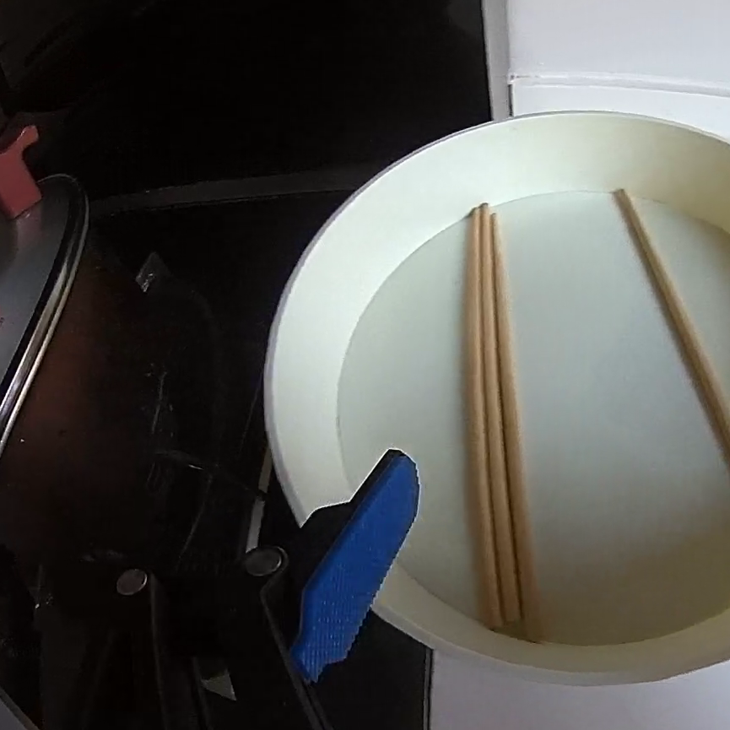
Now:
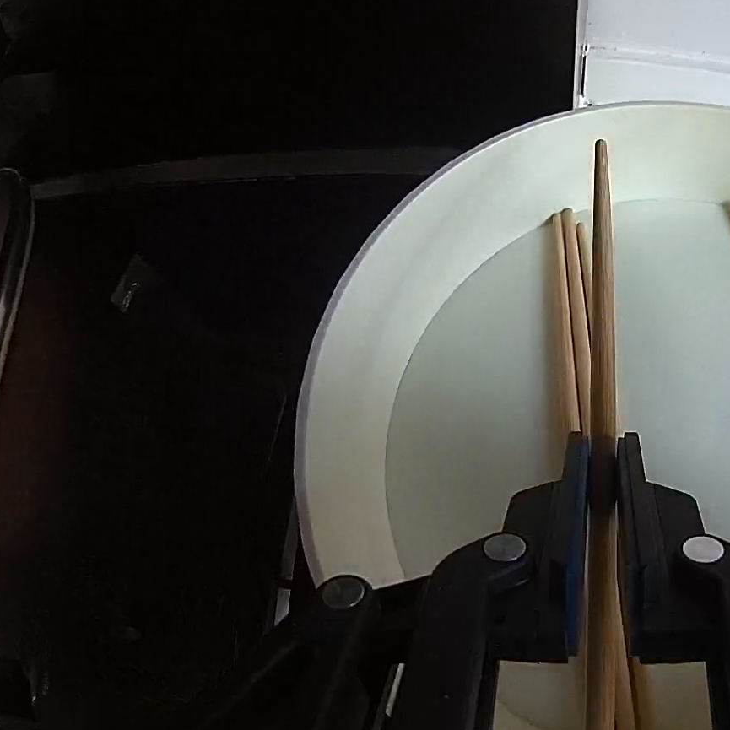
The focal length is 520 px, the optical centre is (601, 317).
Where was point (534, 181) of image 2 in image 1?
[453, 184]
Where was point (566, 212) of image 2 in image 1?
[484, 206]
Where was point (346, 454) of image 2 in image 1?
[303, 379]
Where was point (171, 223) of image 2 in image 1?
[174, 239]
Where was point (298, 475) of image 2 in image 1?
[264, 381]
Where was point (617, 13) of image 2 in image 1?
[534, 46]
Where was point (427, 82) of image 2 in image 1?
[377, 114]
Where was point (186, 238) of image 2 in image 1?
[187, 250]
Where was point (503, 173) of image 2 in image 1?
[427, 178]
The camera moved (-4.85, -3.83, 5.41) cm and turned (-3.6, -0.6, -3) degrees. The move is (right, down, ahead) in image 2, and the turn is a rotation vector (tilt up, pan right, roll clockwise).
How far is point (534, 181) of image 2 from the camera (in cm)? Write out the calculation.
Match in image 1: (453, 184)
Lens distortion: too large to triangulate
Depth ≈ 22.9 cm
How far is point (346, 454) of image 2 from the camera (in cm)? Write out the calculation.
Match in image 1: (303, 379)
Lens distortion: too large to triangulate
Depth ≈ 15.7 cm
